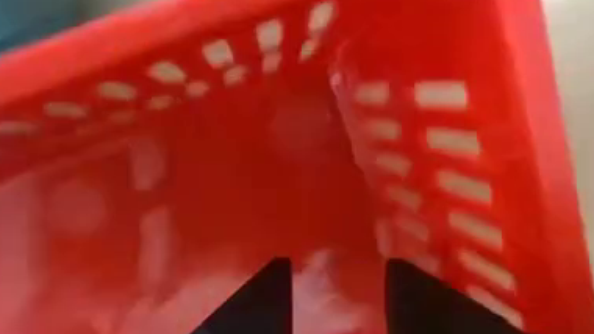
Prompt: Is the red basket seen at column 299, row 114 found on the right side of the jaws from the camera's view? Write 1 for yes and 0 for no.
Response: 0

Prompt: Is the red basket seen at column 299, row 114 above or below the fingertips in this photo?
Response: above

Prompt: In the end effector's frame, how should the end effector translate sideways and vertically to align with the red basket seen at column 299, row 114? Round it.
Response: 0.01 meters left / 0.03 meters up

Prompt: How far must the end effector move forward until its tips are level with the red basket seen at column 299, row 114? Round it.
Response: 0.04 meters

